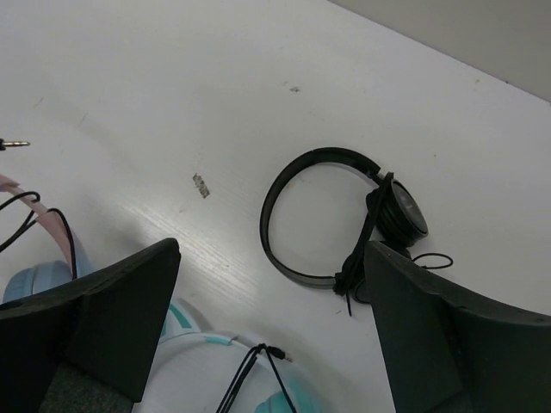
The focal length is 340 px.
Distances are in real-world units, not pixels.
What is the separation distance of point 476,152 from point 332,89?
0.188 meters

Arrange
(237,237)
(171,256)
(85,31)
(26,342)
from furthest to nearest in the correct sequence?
1. (85,31)
2. (237,237)
3. (171,256)
4. (26,342)

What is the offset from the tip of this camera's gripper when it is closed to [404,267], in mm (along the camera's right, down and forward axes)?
(44, 1, -42)

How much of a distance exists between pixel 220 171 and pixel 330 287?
0.585 feet

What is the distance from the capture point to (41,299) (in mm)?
80

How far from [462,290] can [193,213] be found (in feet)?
1.066

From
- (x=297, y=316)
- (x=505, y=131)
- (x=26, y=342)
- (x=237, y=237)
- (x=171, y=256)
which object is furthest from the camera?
(x=505, y=131)

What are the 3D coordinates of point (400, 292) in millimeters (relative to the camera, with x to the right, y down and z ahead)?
(36, 27, 103)

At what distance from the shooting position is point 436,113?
1.350 feet

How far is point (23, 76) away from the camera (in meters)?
0.428

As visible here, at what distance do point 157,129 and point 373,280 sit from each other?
352 mm

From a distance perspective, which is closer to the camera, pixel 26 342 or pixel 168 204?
pixel 26 342

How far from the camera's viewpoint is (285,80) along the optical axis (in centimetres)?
42.5

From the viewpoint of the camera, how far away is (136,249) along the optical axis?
36.8 centimetres

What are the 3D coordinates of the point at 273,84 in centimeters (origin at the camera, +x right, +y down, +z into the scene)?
(-1.2, -14.9, 42.3)

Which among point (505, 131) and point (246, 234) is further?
point (505, 131)

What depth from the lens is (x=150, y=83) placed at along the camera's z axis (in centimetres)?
42.4

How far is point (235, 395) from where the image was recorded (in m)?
0.302

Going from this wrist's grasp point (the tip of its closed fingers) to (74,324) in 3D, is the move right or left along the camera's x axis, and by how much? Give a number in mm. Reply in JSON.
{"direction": "left", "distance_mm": 42}

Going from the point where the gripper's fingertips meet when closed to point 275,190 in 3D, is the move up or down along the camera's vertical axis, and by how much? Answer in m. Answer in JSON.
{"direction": "up", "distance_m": 0.034}

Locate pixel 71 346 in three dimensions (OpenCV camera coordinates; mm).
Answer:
(-48, 32, 75)

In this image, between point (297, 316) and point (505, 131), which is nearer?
point (297, 316)

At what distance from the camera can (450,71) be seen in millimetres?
427

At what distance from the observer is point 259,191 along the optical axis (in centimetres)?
38.5

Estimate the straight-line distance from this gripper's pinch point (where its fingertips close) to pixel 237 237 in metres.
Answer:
0.227

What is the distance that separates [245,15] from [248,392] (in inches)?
17.89

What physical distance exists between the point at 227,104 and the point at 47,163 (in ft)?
0.735
